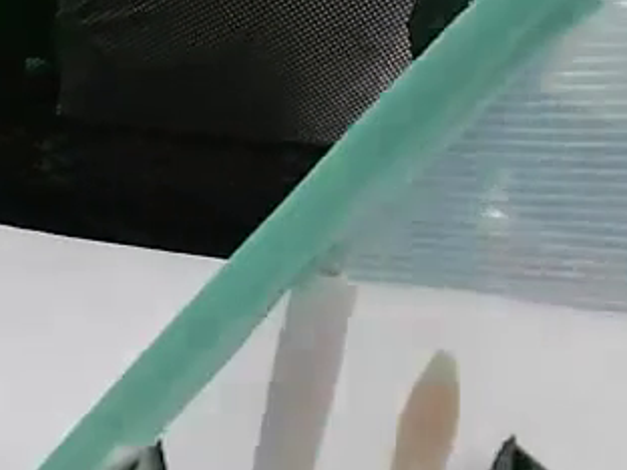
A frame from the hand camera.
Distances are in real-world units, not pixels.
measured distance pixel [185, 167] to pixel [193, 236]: 0.056 m.
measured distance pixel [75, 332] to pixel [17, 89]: 0.358 m.
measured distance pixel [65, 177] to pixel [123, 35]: 0.127 m.
